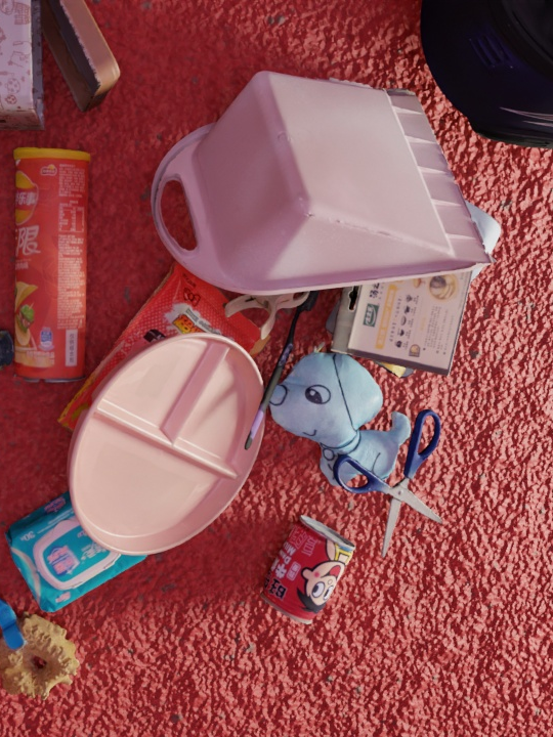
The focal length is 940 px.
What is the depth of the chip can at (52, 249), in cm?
88.9
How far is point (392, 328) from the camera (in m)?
0.889
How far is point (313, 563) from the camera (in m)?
0.939
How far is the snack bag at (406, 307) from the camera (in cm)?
96.2
